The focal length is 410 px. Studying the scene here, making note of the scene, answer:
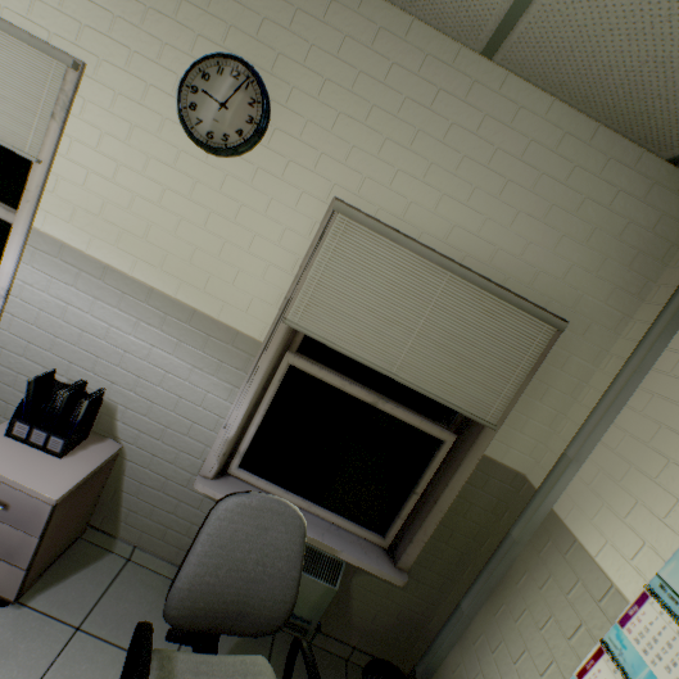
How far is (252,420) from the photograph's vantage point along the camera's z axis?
7.86 feet

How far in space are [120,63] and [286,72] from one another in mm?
804

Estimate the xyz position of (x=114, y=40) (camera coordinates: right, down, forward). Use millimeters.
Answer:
(-1069, -1416, 1959)

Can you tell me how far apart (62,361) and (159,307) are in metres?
0.65

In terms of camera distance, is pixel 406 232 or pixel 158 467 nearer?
pixel 406 232

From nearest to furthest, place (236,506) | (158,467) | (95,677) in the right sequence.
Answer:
(236,506)
(95,677)
(158,467)

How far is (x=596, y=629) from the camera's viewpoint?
4.98ft

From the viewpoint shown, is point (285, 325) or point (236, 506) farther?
point (285, 325)

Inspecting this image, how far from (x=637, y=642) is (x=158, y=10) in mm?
3180

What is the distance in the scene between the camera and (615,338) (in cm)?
217

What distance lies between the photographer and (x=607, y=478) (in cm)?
180

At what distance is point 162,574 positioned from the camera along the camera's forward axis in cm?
247

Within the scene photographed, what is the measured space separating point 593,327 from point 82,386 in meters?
2.68

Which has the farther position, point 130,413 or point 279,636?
point 279,636

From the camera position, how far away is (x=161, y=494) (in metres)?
2.39

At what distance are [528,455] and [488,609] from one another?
2.68 ft

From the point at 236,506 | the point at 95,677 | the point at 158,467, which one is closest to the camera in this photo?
the point at 236,506

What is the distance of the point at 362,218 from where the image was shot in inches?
79.4

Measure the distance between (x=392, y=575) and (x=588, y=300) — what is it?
72.9 inches

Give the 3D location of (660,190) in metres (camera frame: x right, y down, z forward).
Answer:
(1.55, -0.72, 2.04)

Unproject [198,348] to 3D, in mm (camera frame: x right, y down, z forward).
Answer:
(-774, 51, 2227)

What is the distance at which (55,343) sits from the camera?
7.34 feet

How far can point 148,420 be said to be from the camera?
2.31 m
